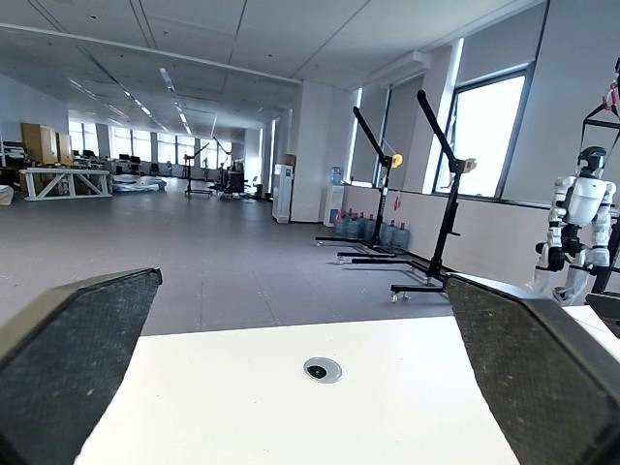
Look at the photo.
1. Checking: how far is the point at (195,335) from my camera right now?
48.4 cm, roughly.
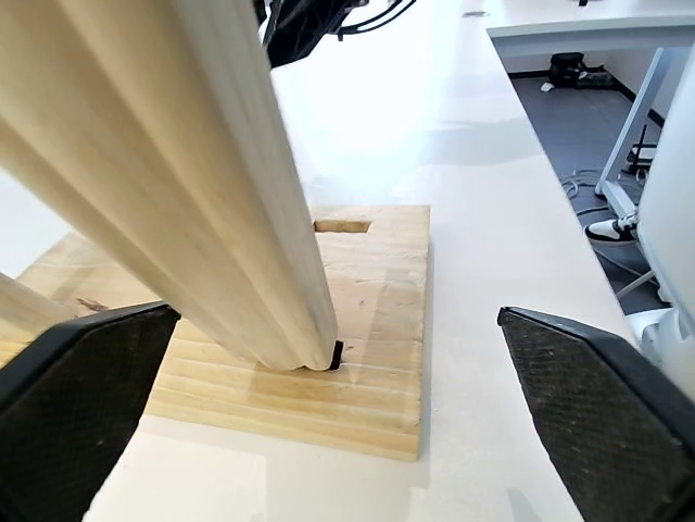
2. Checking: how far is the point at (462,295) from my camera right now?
17.4 cm, roughly.
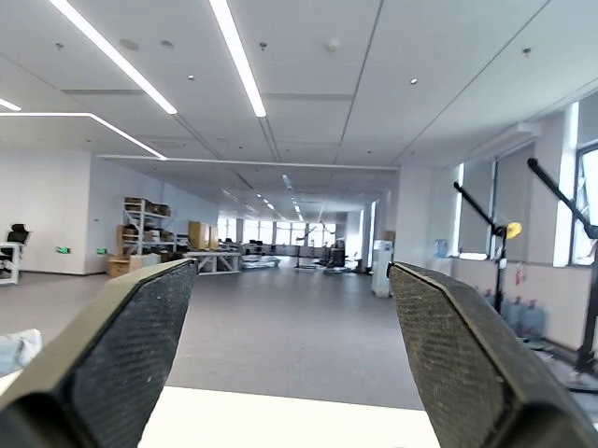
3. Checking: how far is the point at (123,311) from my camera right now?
6.1 cm, roughly.
